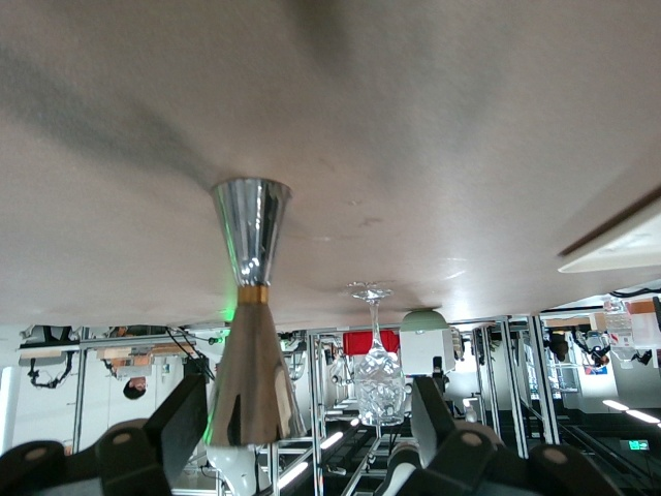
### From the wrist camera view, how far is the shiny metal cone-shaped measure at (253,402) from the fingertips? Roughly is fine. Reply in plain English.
Straight-line range from the fingertips to the shiny metal cone-shaped measure at (253,402): 1 inch.

